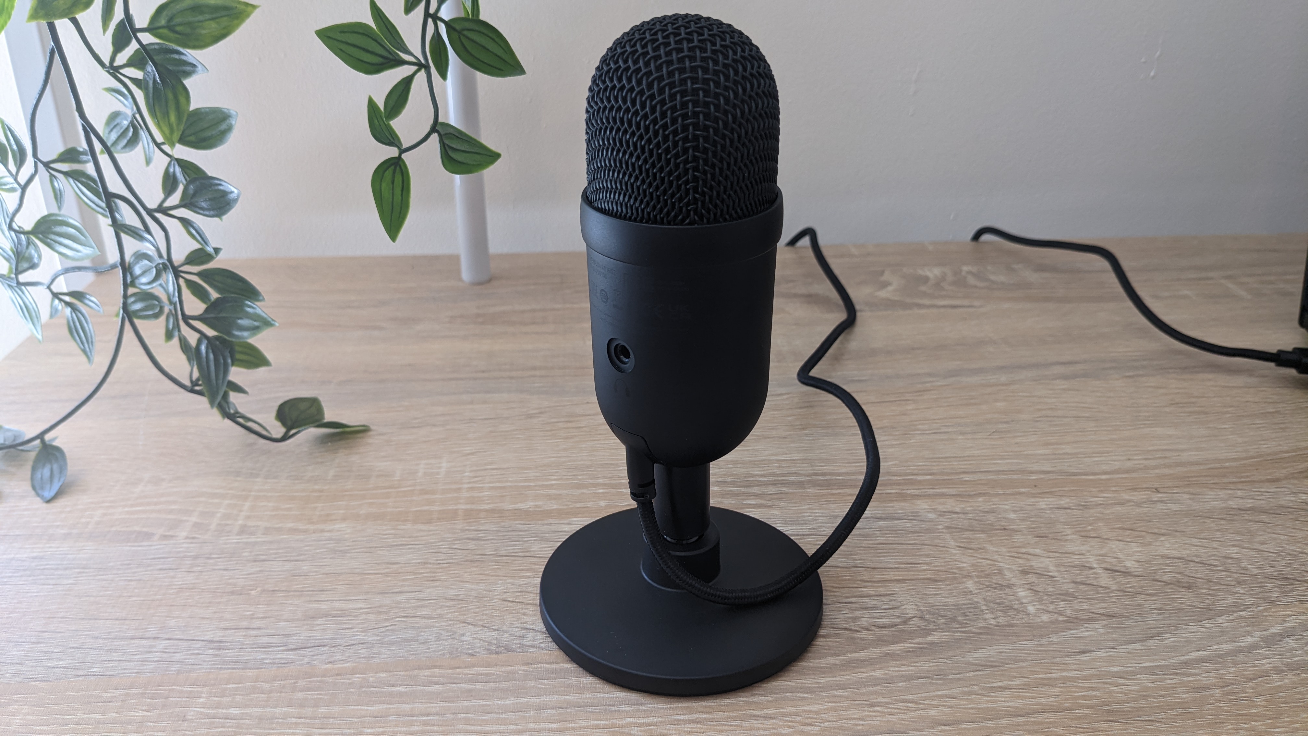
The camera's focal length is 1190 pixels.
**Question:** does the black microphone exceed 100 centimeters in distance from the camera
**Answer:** No

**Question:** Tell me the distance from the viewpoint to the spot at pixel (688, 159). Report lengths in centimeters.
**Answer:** 39.5 centimeters

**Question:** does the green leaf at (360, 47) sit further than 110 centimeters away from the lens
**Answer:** No

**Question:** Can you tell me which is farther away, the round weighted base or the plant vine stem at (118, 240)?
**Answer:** The plant vine stem

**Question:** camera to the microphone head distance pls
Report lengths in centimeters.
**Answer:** 39.0 centimeters

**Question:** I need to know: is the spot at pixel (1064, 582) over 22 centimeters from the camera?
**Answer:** Yes

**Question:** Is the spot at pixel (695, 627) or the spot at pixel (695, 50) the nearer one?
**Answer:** The spot at pixel (695, 50)

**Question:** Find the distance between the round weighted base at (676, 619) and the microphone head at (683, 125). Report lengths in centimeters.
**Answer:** 19.3 centimeters

